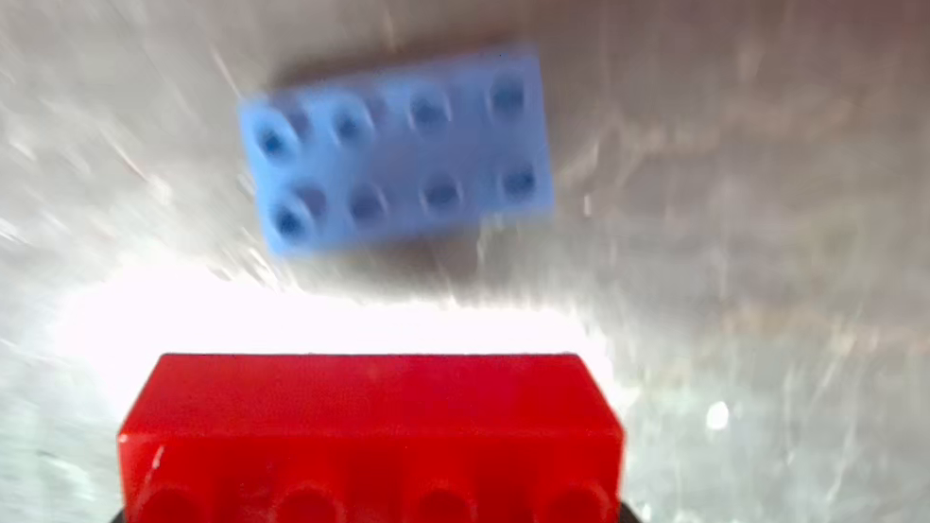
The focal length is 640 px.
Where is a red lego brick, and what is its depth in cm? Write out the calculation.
Location: (359, 497)
Edges: (125, 507), (616, 507)
Size in the image = 616 − 125 = 491 px
Real size ≈ 6.1 cm
Depth = focal length × real size / size in the image = 640 × 6.1 / 491 = 8.0 cm
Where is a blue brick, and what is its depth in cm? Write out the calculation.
Location: (403, 151)
Edges: (254, 179), (544, 126)
Size in the image = √((544 − 254)² + (179 − 126)²) = 295 px
Real size ≈ 6.2 cm
Depth = focal length × real size / size in the image = 640 × 6.2 / 295 = 13.5 cm
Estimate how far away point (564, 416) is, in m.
0.083
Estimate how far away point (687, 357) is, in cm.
16.1
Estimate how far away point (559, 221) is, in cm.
15.6
